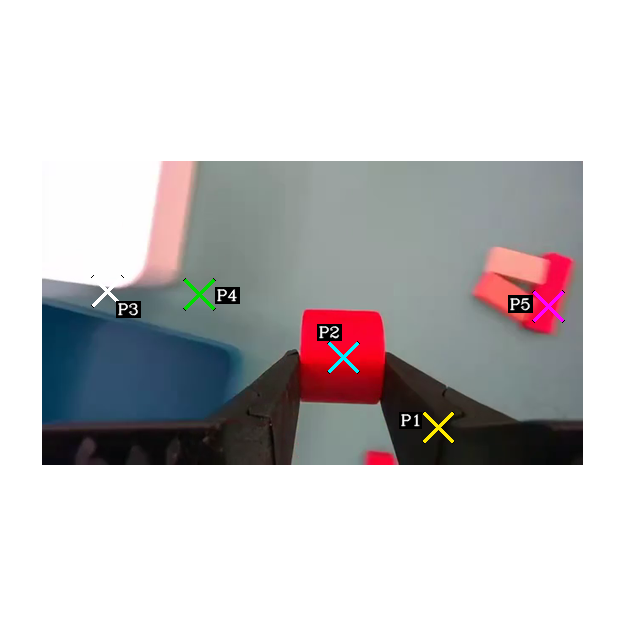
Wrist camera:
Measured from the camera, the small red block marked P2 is 9.7 cm away.
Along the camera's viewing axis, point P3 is 29.6 cm out.
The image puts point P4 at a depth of 30.2 cm.
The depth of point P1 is 6.2 cm.
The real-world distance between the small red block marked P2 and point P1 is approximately 4.1 cm.
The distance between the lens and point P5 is 30.9 cm.
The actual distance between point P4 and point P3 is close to 9.9 cm.
